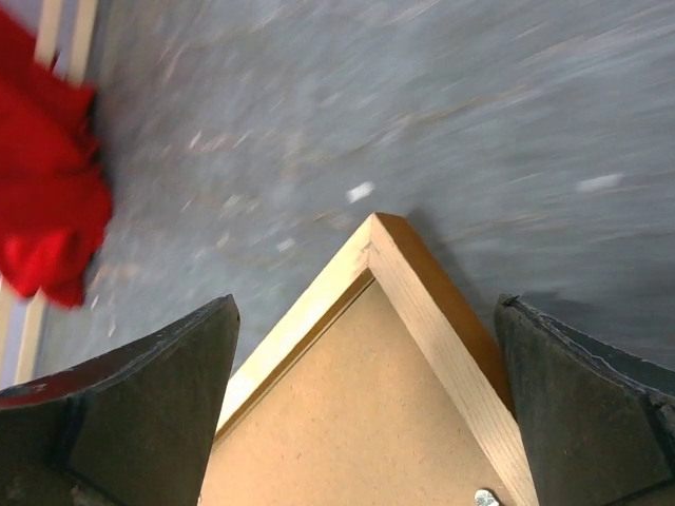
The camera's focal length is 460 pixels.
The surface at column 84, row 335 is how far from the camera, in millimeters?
434 mm
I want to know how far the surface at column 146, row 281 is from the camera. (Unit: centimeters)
35.2 cm
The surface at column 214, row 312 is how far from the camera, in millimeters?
130 mm
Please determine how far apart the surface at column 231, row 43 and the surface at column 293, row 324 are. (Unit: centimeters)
18.8 cm
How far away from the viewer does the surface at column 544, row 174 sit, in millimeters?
146 mm
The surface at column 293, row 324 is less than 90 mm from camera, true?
no
